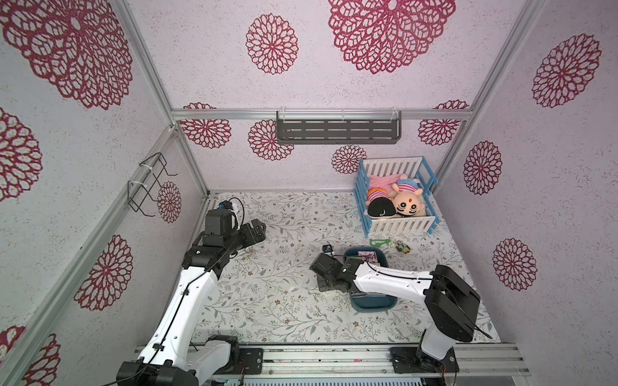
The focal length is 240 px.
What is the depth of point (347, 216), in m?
1.143
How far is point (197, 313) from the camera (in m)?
0.467
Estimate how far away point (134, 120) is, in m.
0.773
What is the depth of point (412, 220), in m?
1.013
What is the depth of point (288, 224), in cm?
111.3
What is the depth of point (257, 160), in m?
1.145
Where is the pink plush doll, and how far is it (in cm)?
(381, 185), 113.9 cm
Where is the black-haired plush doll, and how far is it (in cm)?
(380, 206), 101.6 cm
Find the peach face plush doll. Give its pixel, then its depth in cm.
(406, 194), 104.2 cm
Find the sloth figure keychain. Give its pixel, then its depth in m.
(404, 248), 1.009 m
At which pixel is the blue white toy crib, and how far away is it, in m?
(418, 167), 1.126 m
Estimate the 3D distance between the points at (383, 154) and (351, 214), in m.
0.321
